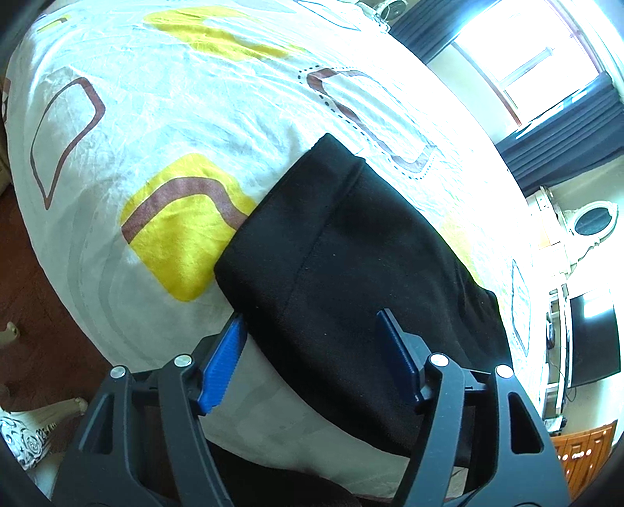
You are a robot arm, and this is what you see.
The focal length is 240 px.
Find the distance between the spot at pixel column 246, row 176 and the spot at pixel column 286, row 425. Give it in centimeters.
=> 16.9
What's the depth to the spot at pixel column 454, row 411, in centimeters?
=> 4.7
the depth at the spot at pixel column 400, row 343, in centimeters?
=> 8.5
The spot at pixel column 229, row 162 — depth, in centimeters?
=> 15.5
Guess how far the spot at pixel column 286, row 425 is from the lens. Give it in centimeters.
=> 12.1
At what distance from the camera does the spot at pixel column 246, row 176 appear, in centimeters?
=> 15.8
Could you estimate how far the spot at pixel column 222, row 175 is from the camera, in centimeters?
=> 14.9
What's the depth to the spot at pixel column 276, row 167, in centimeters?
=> 17.3
